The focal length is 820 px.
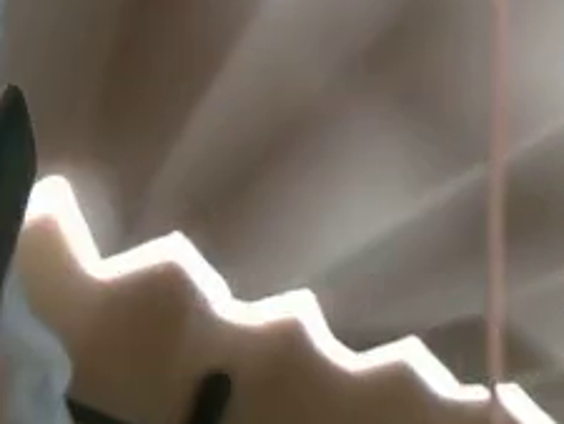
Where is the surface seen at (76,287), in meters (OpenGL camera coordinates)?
(-0.257, -0.093, -1.028)

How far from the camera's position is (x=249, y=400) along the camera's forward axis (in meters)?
1.086

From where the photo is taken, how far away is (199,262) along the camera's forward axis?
110.2 cm

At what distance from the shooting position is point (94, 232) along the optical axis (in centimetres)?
105.3

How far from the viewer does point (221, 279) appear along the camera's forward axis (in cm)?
111.2

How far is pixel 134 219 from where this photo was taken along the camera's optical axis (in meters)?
1.066

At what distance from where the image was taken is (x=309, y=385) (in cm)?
112.1

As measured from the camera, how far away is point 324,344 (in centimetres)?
114.1

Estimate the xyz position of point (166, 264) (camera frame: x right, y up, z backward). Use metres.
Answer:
(-0.151, -0.068, -1.080)

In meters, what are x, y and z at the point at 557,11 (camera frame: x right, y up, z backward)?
(0.197, 0.144, -0.579)

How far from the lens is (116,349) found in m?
1.032

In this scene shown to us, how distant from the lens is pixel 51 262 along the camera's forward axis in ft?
3.361
